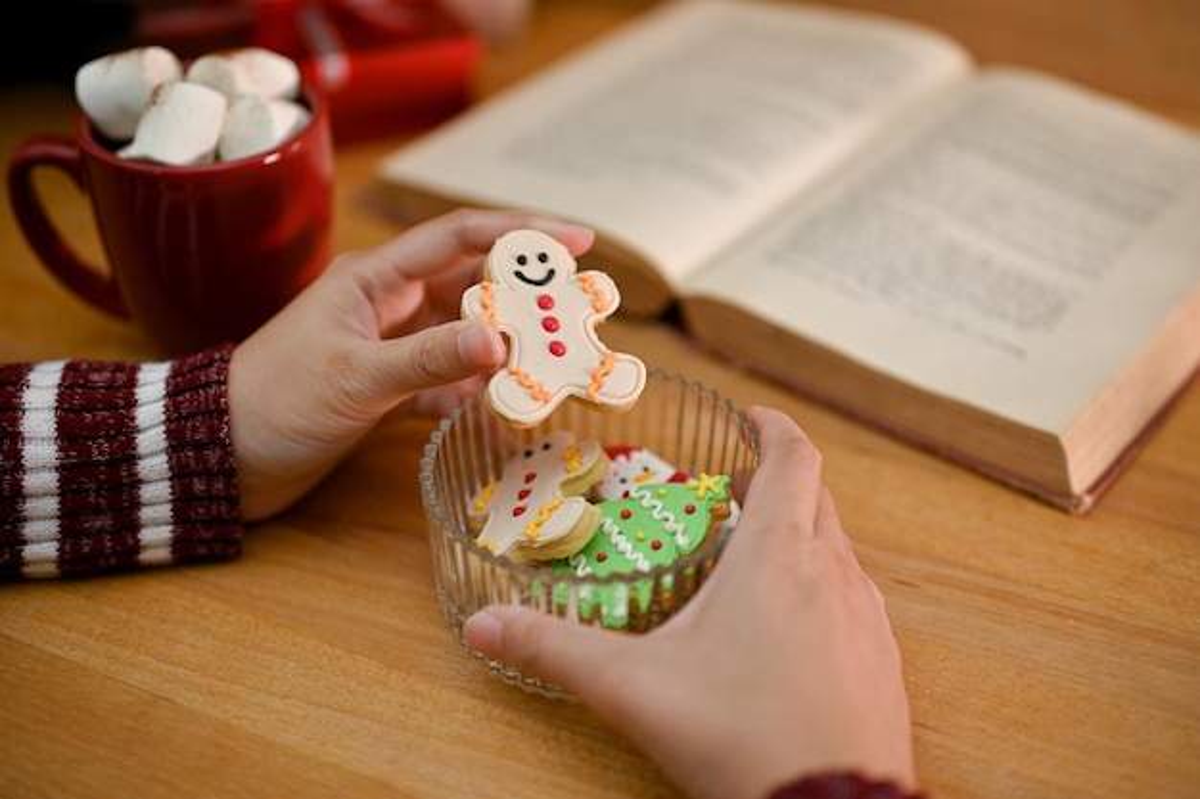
Input: Can u tell how long the pile of marshmallows is
Measure in inches.
Output: 3.2 inches
Input: How big is the marshmallow seen at (248, 73) along its longest side in inches?
Output: 1.5 inches
